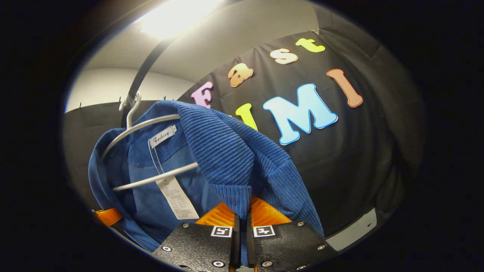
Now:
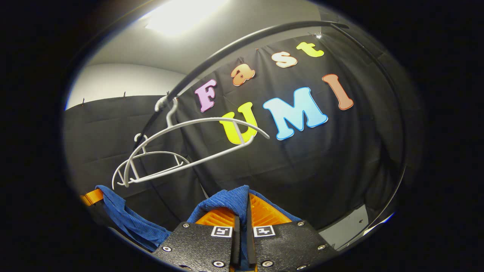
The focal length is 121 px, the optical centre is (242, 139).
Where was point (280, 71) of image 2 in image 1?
[280, 69]
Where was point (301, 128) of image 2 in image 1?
[308, 130]
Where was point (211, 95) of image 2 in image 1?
[208, 98]
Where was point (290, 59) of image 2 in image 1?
[290, 55]
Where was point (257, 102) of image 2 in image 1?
[256, 103]
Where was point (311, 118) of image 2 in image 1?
[318, 117]
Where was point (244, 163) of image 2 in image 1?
hidden
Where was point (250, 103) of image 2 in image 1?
[249, 105]
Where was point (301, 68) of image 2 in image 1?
[302, 64]
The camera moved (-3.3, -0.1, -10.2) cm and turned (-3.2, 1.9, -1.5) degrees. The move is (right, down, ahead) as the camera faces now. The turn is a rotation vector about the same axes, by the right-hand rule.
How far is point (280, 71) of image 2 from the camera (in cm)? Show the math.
Match in image 1: (280, 69)
Lens distortion: too large to triangulate
Depth ≈ 75.0 cm
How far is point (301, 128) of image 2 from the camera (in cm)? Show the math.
Match in image 1: (308, 130)
Lens distortion: too large to triangulate
Depth ≈ 66.4 cm
